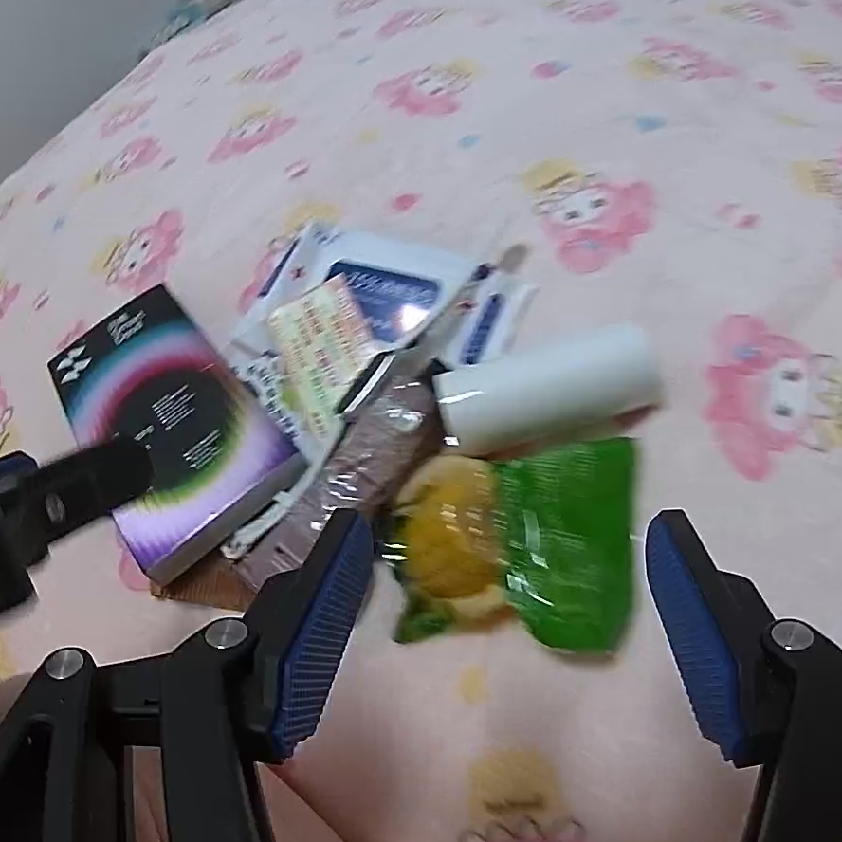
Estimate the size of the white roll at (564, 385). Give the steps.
Physical size ≈ 9.9 cm
Edges: (443, 419), (657, 360)
Apparent size = √((657 − 443)² + (419 − 360)²) = 222 px
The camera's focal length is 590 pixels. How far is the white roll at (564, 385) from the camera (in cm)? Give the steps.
Depth = focal length × physical size / apparent size = 590 × 9.9 / 222 = 26.3 cm
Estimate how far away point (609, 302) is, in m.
0.315
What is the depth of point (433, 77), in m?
0.477
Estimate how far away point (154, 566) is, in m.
0.228
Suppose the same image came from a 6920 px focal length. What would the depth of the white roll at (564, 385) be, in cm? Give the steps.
Depth = focal length × physical size / apparent size = 6920 × 9.9 / 222 = 308.6 cm
